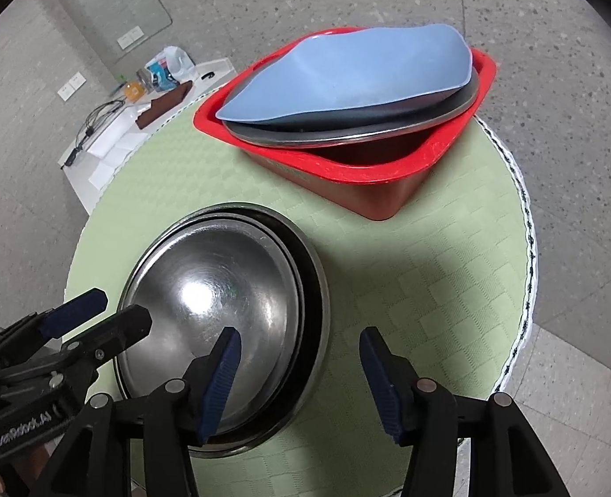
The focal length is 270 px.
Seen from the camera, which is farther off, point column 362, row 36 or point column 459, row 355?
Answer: Point column 362, row 36
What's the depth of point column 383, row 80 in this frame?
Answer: Roughly 206 mm
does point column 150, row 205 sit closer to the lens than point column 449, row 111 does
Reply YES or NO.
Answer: NO
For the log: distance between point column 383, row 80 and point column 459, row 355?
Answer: Roughly 230 mm
